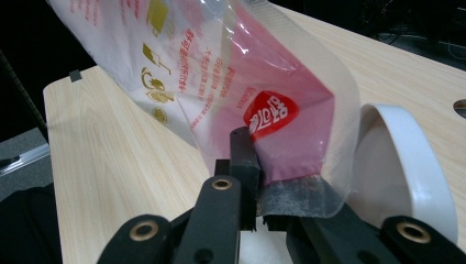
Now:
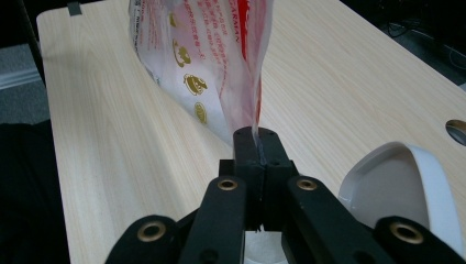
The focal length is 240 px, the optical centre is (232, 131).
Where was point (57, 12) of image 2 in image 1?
[60, 82]
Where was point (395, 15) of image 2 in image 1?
[381, 26]
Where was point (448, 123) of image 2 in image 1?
[457, 105]
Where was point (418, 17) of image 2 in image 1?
[404, 22]
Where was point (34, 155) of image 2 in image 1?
[42, 216]
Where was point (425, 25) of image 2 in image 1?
[415, 28]
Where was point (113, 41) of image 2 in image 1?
[109, 95]
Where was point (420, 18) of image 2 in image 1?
[407, 23]
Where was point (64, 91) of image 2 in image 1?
[65, 148]
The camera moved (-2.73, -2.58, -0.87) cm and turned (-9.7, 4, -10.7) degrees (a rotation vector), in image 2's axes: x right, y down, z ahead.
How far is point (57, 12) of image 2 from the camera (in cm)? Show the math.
In image 1: (60, 82)
Lens distortion: small
Corrected for the turn = (60, 82) rotated by (9.7, -4, 10.7) degrees = (39, -4)
Shift in x = 39 - 57 = -18 px
Pixels from centre = 39 - 232 = -193 px
Depth = (focal length * move right - pixels from centre * move ahead) / shift = (240 * (-2.73) - (-193) * (-0.87)) / (-18) = (-655.2 - 167.91) / (-18) = -823.11 / (-18) = 45.7 cm
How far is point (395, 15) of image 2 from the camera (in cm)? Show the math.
In image 1: (381, 26)
Lens distortion: small
Corrected for the turn = (381, 26) rotated by (9.7, -4, 10.7) degrees = (391, 10)
Shift in y = 10 - 15 = -5 px, too small to triangulate
Depth: about 151.7 cm
